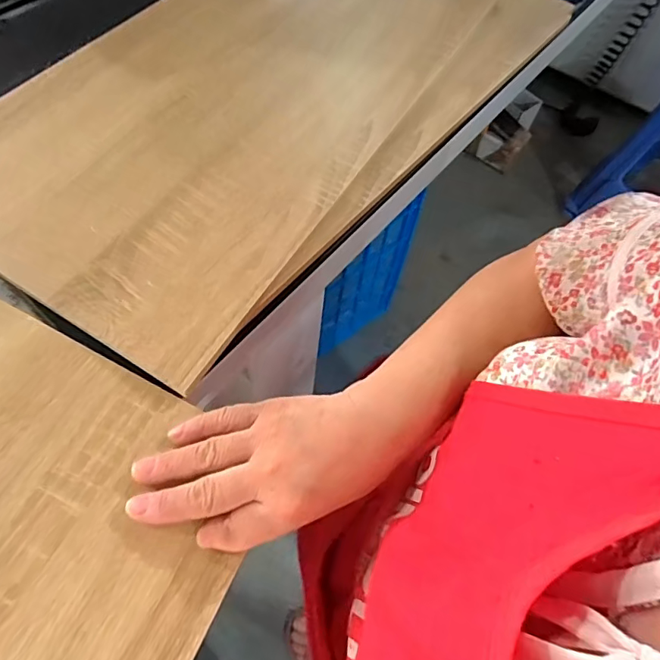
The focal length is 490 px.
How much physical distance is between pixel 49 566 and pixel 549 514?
0.265 meters

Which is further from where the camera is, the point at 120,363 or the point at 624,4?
the point at 624,4

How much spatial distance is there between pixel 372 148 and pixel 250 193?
13.5cm

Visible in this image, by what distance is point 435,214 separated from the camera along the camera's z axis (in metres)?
1.813

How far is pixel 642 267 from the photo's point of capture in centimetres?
25.5

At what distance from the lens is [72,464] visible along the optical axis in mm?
318

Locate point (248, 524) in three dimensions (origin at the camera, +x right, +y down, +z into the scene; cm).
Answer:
(-4.7, 10.8, 29.6)

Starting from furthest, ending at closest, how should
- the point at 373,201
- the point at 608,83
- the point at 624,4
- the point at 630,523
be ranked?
the point at 608,83
the point at 624,4
the point at 373,201
the point at 630,523

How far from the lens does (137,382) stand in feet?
1.156

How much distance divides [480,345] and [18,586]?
1.002ft

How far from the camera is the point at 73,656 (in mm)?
278

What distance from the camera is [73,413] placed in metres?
0.334

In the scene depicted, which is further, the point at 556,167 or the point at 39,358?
the point at 556,167

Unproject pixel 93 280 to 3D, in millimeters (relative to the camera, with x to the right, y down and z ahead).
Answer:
(-184, -40, 375)

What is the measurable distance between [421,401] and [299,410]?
0.077 m

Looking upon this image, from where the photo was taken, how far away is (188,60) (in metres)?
0.498

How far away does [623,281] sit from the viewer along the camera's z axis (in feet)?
0.872

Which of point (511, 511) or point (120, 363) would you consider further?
point (120, 363)

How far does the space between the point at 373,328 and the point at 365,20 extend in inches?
39.51

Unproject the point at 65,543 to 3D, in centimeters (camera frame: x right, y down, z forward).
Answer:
(-15.3, 12.0, 29.8)

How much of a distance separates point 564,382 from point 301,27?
0.522 meters

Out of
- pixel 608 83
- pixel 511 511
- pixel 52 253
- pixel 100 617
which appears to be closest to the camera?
pixel 511 511

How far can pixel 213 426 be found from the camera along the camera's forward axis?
0.325 metres
